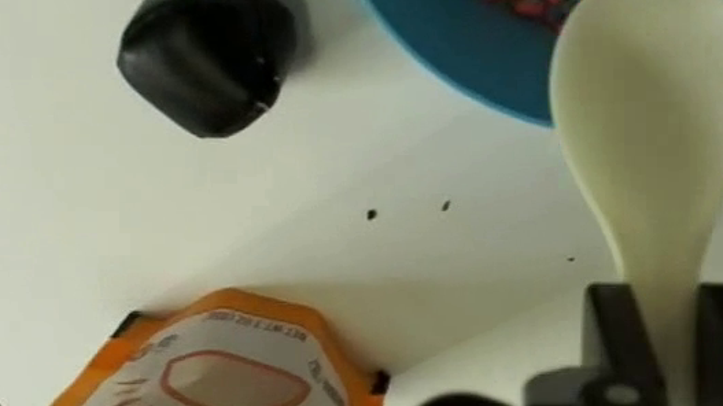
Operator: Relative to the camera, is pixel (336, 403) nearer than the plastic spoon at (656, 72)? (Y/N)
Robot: N
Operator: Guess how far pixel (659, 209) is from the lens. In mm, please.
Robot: 177 mm
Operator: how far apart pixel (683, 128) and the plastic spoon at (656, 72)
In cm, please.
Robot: 1.3 cm
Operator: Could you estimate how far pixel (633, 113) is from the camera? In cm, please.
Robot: 18.7 cm
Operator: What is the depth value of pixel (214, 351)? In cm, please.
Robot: 41.0 cm
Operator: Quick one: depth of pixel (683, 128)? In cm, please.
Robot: 18.4 cm
